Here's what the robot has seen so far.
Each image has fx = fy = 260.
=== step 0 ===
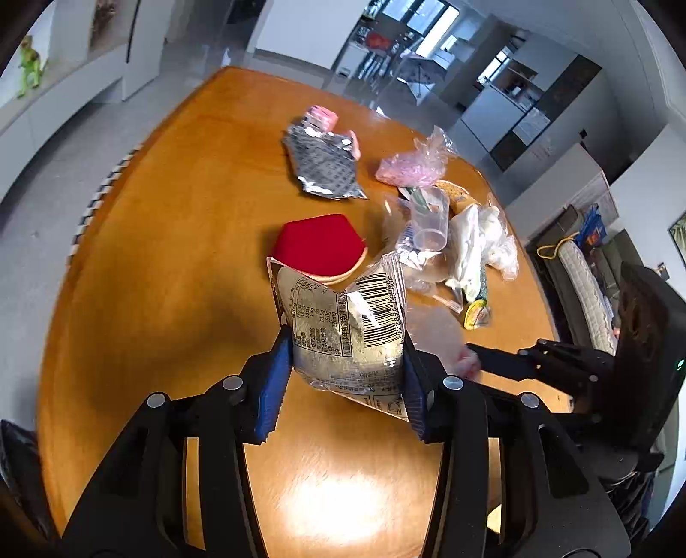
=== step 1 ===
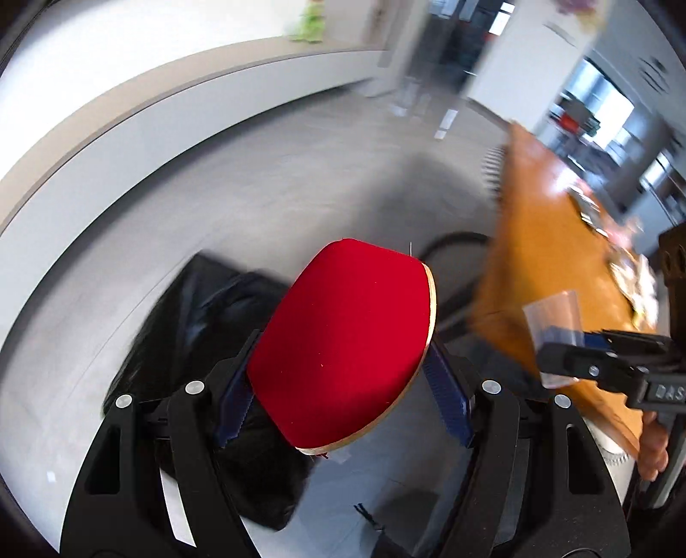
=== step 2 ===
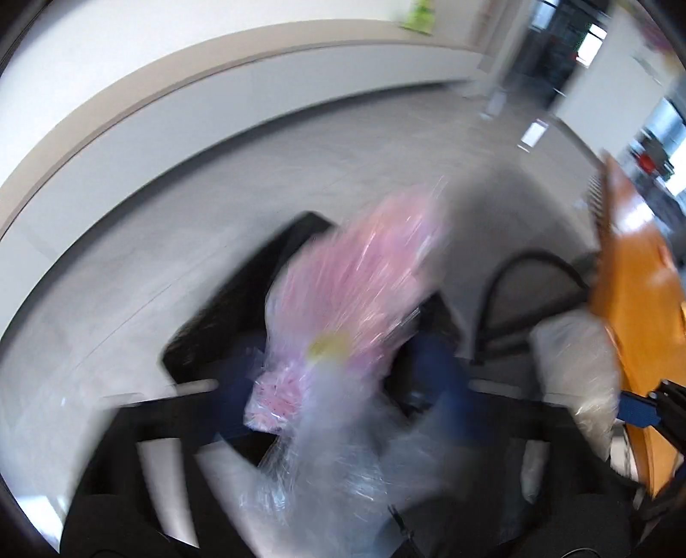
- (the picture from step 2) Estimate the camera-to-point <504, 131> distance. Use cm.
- 108.5 cm
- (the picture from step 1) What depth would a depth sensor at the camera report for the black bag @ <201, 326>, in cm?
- 39.2 cm
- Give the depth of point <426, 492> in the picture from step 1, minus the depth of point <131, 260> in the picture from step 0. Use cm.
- 29.0 cm
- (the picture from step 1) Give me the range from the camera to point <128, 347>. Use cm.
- 45.6 cm
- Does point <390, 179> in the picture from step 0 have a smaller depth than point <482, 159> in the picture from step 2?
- Yes
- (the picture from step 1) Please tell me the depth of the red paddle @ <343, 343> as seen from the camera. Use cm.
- 8.7 cm
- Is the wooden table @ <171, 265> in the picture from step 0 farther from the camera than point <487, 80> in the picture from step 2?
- No
